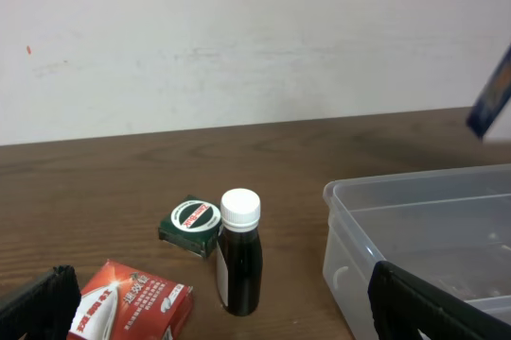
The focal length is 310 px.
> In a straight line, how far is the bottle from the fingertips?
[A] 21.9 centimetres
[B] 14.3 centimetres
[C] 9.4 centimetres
B
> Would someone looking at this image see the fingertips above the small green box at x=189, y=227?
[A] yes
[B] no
B
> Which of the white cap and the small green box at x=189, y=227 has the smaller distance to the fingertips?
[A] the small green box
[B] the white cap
B
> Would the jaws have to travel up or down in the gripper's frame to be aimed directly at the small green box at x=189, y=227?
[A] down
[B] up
A
